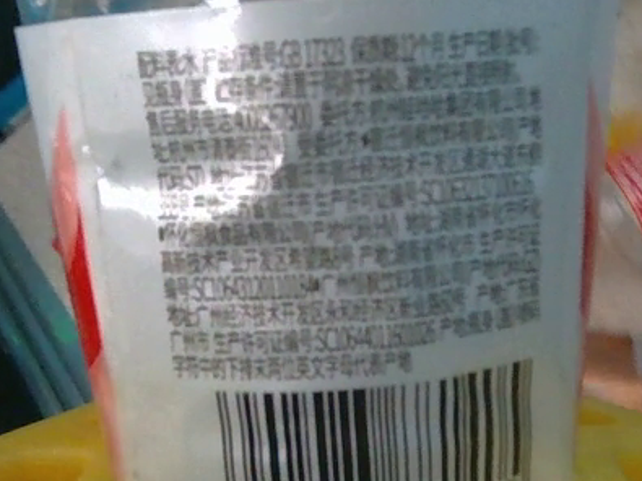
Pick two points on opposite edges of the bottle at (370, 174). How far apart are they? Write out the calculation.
Actual span ≈ 5.0 cm
Opposite edges: (47, 174), (595, 174)
Span in the image = 595 - 47 = 548 px
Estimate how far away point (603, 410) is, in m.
0.081
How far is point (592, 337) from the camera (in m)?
0.301
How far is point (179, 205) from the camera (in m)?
0.051
